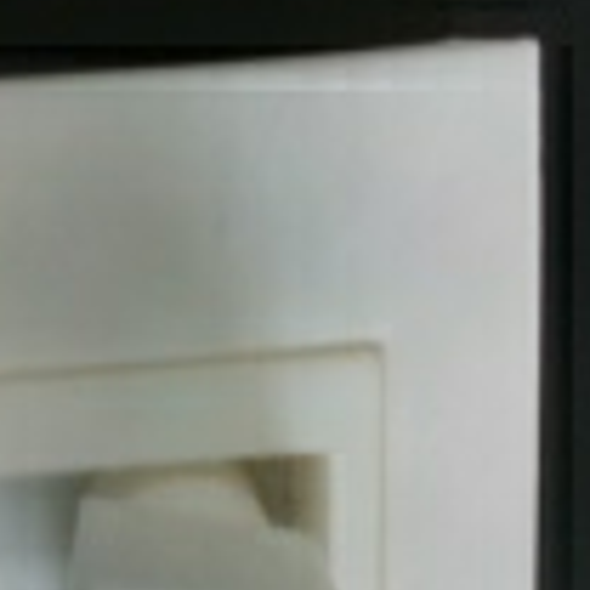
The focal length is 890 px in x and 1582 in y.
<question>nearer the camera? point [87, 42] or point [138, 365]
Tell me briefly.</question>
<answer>Point [138, 365], it seems.</answer>
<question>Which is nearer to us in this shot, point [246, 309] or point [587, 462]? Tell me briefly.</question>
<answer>Point [246, 309] sits closer.</answer>
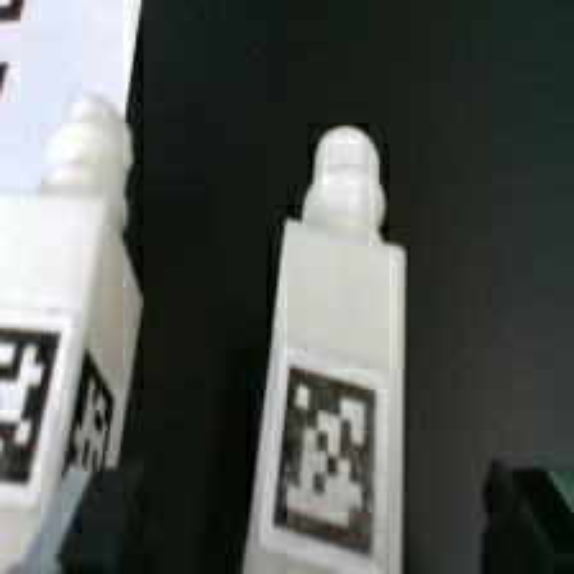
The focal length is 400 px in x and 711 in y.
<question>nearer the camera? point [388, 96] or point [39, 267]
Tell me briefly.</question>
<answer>Point [39, 267], it seems.</answer>
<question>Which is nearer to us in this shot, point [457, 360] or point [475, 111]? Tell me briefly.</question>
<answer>Point [457, 360] sits closer.</answer>
